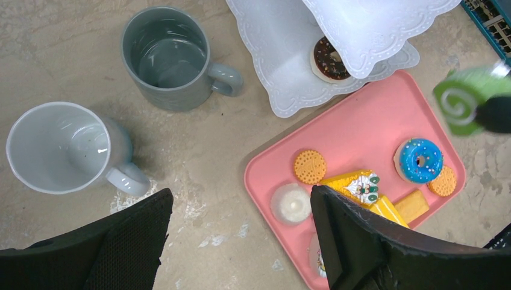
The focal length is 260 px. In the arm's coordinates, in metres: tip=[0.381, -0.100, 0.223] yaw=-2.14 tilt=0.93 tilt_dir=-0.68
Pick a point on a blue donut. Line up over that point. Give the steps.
Blue donut: at (421, 157)
Where the gripper would land: (229, 180)
Offset right in the image ≈ 0.276 m
Offset up in the image ≈ 0.035 m
Image right, in the arm's axes = (cos(yaw), sin(yaw)) = (cos(-2.14), sin(-2.14)) = (-0.539, -0.842)
Image up, in the arm's axes = (-sin(yaw), cos(yaw)) = (0.842, -0.539)
Move = offset right · image right + offset up · image up = 0.276 · (-0.539, -0.842) + 0.035 · (0.842, -0.539) = (-0.119, -0.251) m
Goal = tip + move = (0.381, -0.100) + (-0.119, -0.251) = (0.262, -0.351) m
Length of the move = √((-0.119)² + (-0.251)²) = 0.278 m
Lined up before moving (within 0.02 m)? 0.278 ≥ 0.02, so no
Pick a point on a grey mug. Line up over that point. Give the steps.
Grey mug: at (166, 51)
Where the gripper would land: (229, 180)
Offset right in the image ≈ -0.087 m
Offset up in the image ≈ 0.166 m
Image right, in the arm's axes = (cos(yaw), sin(yaw)) = (cos(-2.14), sin(-2.14)) = (-0.539, -0.842)
Image up, in the arm's axes = (-sin(yaw), cos(yaw)) = (0.842, -0.539)
Move = offset right · image right + offset up · image up = -0.087 · (-0.539, -0.842) + 0.166 · (0.842, -0.539) = (0.187, -0.016) m
Goal = tip + move = (0.381, -0.100) + (0.187, -0.016) = (0.568, -0.116) m
Length of the move = √(0.187² + (-0.016)²) = 0.188 m
Lined up before moving (within 0.02 m)? 0.188 ≥ 0.02, so no
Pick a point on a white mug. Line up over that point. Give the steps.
White mug: at (70, 149)
Where the gripper would land: (229, 180)
Offset right in the image ≈ -0.195 m
Offset up in the image ≈ 0.036 m
Image right, in the arm's axes = (cos(yaw), sin(yaw)) = (cos(-2.14), sin(-2.14)) = (-0.539, -0.842)
Image up, in the arm's axes = (-sin(yaw), cos(yaw)) = (0.842, -0.539)
Move = offset right · image right + offset up · image up = -0.195 · (-0.539, -0.842) + 0.036 · (0.842, -0.539) = (0.135, 0.145) m
Goal = tip + move = (0.381, -0.100) + (0.135, 0.145) = (0.516, 0.045) m
Length of the move = √(0.135² + 0.145²) = 0.198 m
Lined up before moving (within 0.02 m)? 0.198 ≥ 0.02, so no
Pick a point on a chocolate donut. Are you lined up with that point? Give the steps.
Chocolate donut: at (329, 69)
Where the gripper would land: (229, 180)
Offset right in the image ≈ 0.129 m
Offset up in the image ≈ 0.150 m
Image right, in the arm's axes = (cos(yaw), sin(yaw)) = (cos(-2.14), sin(-2.14)) = (-0.539, -0.842)
Image up, in the arm's axes = (-sin(yaw), cos(yaw)) = (0.842, -0.539)
Move = offset right · image right + offset up · image up = 0.129 · (-0.539, -0.842) + 0.150 · (0.842, -0.539) = (0.057, -0.189) m
Goal = tip + move = (0.381, -0.100) + (0.057, -0.189) = (0.438, -0.289) m
Length of the move = √(0.057² + (-0.189)²) = 0.197 m
Lined up (within 0.02 m)? 0.197 ≥ 0.02, so no
